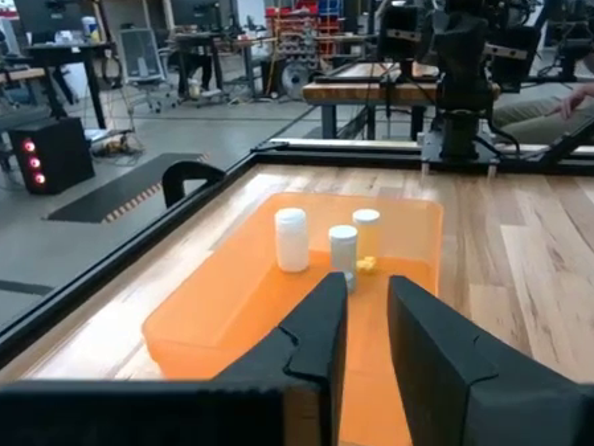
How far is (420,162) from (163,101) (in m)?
4.806

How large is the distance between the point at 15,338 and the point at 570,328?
1.528 feet

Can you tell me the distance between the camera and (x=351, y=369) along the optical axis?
323 millimetres

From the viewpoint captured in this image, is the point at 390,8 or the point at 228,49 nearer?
the point at 390,8

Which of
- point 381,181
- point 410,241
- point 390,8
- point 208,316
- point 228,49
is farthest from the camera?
point 228,49

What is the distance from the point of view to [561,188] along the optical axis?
610mm

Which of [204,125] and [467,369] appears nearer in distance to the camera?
[467,369]

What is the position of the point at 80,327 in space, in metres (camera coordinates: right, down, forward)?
(-0.196, 0.095, 0.404)

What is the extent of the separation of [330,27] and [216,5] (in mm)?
1250

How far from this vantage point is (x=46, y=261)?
2310 millimetres

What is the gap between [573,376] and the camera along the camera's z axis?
293 mm

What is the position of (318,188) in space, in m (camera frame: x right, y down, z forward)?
(0.035, -0.054, 0.679)

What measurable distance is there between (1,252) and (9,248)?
5.0 cm

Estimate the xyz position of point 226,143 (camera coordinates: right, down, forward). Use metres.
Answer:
(-0.573, -0.660, 3.623)

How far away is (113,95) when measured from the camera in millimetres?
4963

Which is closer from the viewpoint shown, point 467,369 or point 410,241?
point 467,369

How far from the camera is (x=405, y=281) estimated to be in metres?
0.098

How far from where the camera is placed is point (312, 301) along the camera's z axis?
86 millimetres

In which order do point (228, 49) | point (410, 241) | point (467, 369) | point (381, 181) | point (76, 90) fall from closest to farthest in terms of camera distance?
point (467, 369) → point (410, 241) → point (381, 181) → point (76, 90) → point (228, 49)

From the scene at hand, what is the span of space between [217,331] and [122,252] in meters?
0.190

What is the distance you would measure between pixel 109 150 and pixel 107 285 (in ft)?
12.468

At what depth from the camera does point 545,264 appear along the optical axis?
429 millimetres

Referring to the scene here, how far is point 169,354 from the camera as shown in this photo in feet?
0.901
